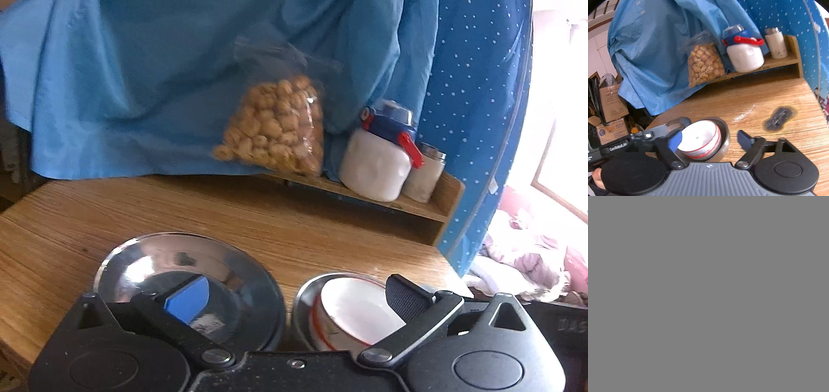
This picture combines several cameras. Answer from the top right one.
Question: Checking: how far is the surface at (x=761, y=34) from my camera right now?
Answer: 0.330 m

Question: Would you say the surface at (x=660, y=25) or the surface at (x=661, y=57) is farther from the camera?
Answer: the surface at (x=661, y=57)

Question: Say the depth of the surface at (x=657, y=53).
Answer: 0.461 m

